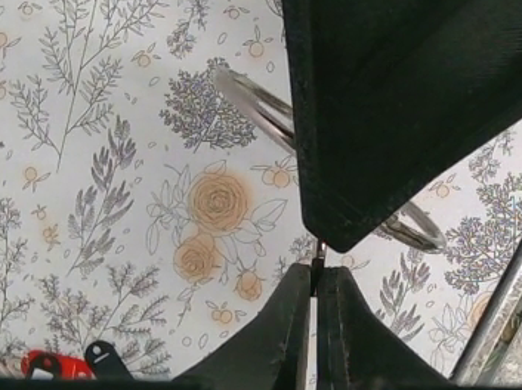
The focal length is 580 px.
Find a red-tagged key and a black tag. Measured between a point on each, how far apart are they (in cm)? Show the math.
Red-tagged key: at (42, 365), depth ≈ 38.4 cm
Black tag: at (104, 359), depth ≈ 38.2 cm
Offset in the image plane ≈ 4.3 cm
Depth offset = 38.4 - 38.2 = 0.2 cm
Total distance = sqrt(offset in the image plane^2 + depth offset^2) = sqrt(4.3^2 + 0.2^2) = 4.3 cm
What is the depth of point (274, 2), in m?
0.35
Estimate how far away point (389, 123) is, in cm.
11.3
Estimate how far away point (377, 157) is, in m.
0.12
